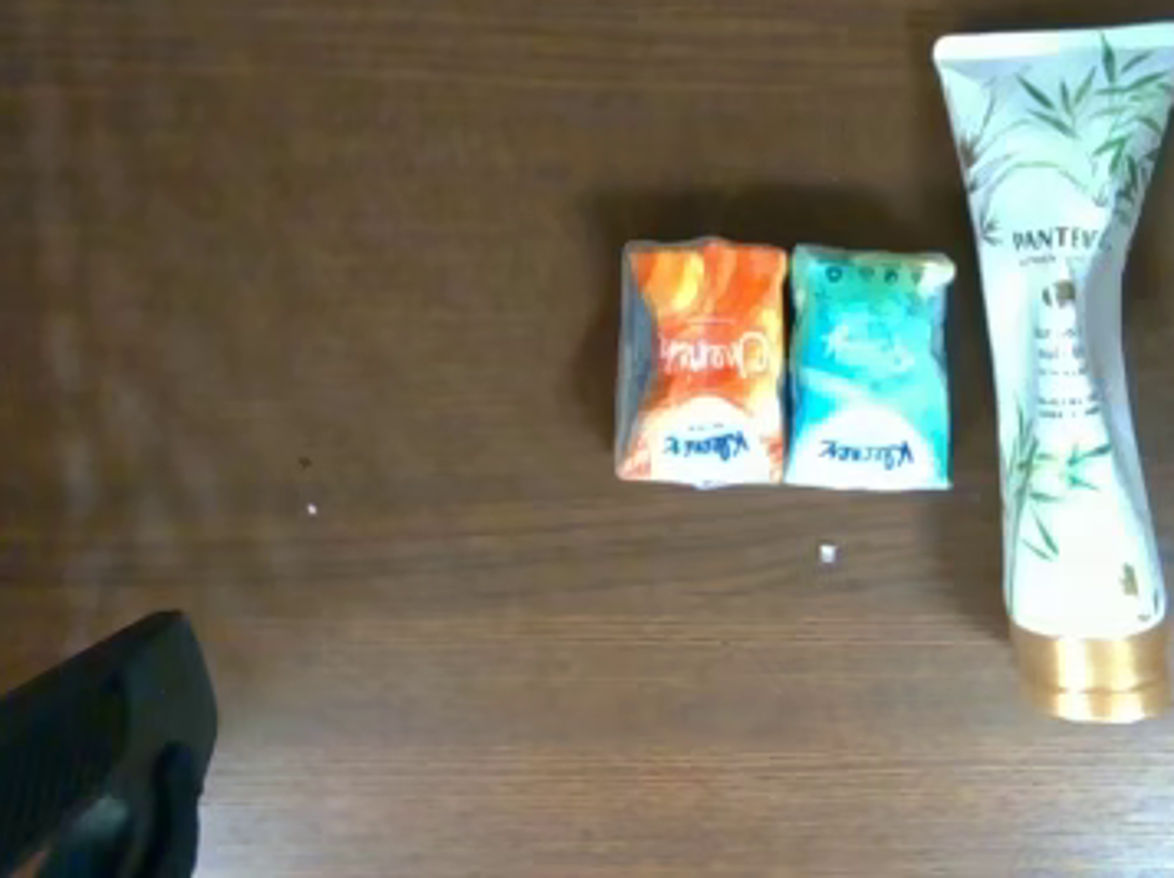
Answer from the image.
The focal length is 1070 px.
Does nudging the tube at (1060, 93) on its right side, as the camera sees it, move it closer or farther, relative to the teal packet at (869, 297)?

Closer.

In a per-half count of items, which half's total, right or left, does the teal packet at (869, 297) add to?

Right.

In image coordinates where x increases rightward, what sign, positive or negative, does the horizontal displacement from the tube at (1060, 93) to the orange tissue pack at (702, 320) have?

Negative.

